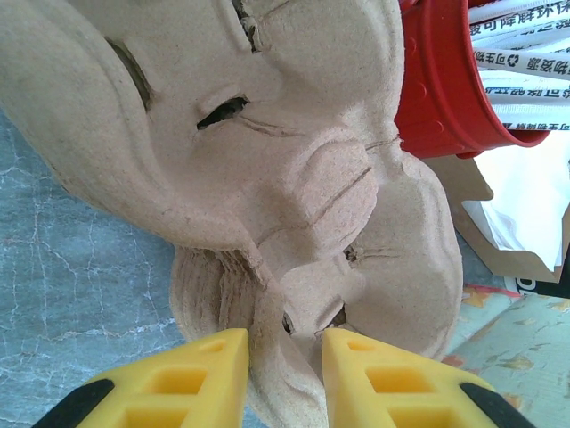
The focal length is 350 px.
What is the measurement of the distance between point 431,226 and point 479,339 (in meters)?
0.149

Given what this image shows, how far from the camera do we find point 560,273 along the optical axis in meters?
0.332

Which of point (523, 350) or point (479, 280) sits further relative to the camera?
point (479, 280)

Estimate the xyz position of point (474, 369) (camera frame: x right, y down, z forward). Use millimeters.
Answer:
(114, 91, 205)

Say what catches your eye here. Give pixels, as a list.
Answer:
- brown pulp cup carrier (294,160)

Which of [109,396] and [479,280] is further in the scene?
[479,280]

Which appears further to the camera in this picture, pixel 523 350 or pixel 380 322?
pixel 523 350

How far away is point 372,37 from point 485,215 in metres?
0.241

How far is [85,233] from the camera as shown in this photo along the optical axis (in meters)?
0.161

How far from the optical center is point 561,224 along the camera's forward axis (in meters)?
0.351

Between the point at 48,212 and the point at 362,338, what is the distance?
144 millimetres

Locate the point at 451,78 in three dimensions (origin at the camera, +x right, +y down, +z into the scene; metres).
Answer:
(0.072, -0.057, 0.146)

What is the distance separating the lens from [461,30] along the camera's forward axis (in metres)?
0.136

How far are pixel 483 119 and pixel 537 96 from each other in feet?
0.151

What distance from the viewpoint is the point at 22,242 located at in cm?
14.8

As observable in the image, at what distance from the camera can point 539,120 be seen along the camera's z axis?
171mm

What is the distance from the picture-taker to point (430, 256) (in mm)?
147

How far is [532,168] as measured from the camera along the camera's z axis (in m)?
0.327
